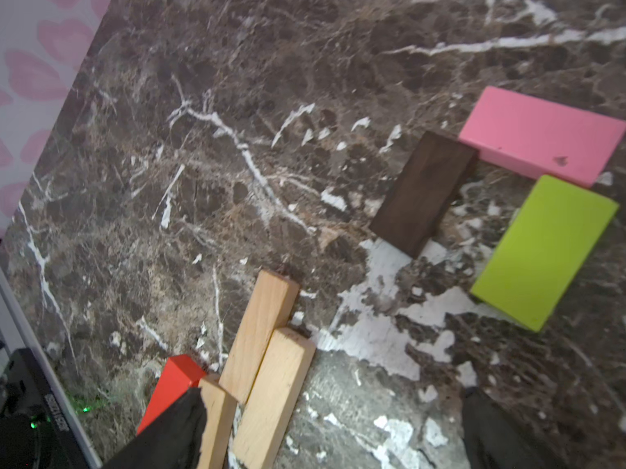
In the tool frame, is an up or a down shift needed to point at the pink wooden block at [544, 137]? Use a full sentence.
In the gripper's own frame, pointing straight at the pink wooden block at [544, 137] requires the gripper to move up.
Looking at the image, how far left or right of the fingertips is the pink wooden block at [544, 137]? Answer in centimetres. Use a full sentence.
In the left-right direction, the pink wooden block at [544, 137] is displaced from the claw by 9.7 centimetres right.
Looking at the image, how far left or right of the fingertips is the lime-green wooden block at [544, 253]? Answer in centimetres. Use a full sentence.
In the left-right direction, the lime-green wooden block at [544, 253] is displaced from the claw by 9.2 centimetres right.
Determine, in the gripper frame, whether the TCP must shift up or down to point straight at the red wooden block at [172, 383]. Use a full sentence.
For pointing at the red wooden block at [172, 383], the required vertical shift in the gripper frame is down.
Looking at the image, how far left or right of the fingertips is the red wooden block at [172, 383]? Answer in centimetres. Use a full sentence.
In the left-right direction, the red wooden block at [172, 383] is displaced from the claw by 11.4 centimetres left.
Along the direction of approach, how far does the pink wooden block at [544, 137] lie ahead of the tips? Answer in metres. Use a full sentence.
The approach depth from the fingertips to the pink wooden block at [544, 137] is about 0.073 metres.
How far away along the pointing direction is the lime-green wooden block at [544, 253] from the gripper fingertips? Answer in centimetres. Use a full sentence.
Along where the gripper points, the separation between its tips and the lime-green wooden block at [544, 253] is 4.5 centimetres.
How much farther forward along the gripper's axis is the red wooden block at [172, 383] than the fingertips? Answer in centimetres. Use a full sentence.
The gripper's remaining advance to be level with the red wooden block at [172, 383] is 7.1 centimetres.
